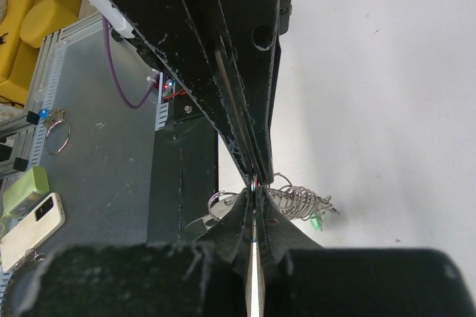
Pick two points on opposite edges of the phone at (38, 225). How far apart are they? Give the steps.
Real size ≈ 17.8 cm
Endpoints: (1, 262), (62, 203)
Size in the image = √((62 - 1)² + (262 - 203)²) = 85 px
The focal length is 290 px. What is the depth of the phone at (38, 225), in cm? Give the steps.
Distance = focal length · real size / size in the image = 290 · 17.8 / 85 = 60.7 cm
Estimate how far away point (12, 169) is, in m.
0.650
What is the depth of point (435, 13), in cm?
39.8
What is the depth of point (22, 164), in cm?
65.8
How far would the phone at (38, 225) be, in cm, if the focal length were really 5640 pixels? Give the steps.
Distance = focal length · real size / size in the image = 5640 · 17.8 / 85 = 1181.1 cm
